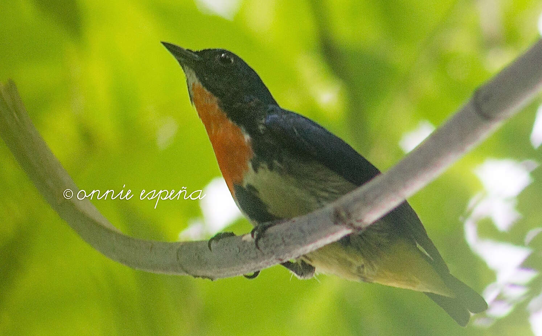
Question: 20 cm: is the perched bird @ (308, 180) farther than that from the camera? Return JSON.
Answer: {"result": false}

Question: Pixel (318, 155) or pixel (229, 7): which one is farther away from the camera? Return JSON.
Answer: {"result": "pixel (229, 7)"}

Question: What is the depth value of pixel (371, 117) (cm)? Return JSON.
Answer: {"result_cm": 17.7}

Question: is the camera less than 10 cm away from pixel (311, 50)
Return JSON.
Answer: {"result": false}

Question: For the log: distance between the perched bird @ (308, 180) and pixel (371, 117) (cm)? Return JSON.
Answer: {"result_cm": 3.5}

